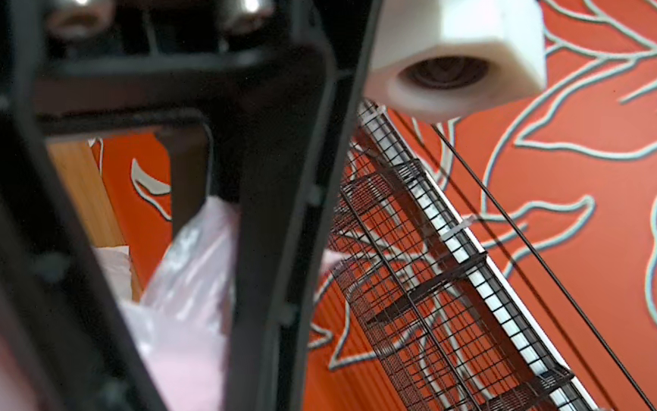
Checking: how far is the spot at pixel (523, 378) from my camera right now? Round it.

23 inches

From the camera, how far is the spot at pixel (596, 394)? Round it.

23 inches

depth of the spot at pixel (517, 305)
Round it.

23 inches

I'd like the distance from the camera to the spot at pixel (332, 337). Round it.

26 inches

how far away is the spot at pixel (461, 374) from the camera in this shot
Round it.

24 inches

